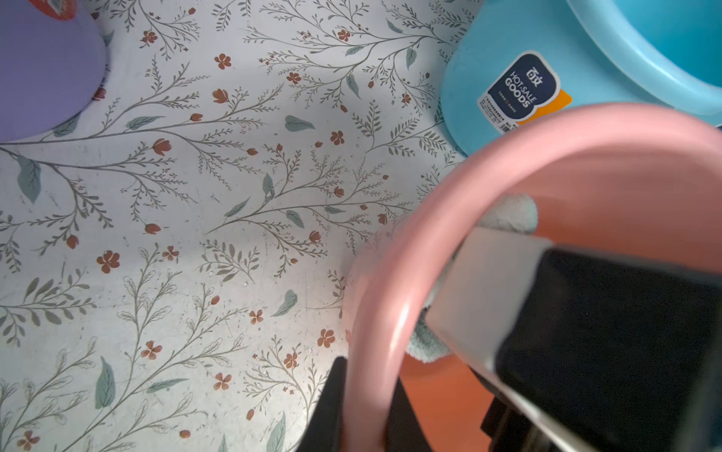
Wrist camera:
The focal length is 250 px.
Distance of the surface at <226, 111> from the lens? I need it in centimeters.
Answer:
26.4
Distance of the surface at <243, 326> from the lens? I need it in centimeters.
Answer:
23.0
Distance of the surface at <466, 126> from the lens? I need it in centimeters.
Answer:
28.7
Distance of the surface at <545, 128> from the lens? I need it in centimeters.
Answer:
7.0
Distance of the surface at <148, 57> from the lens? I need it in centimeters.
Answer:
25.4
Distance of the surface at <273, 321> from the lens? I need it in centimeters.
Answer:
23.6
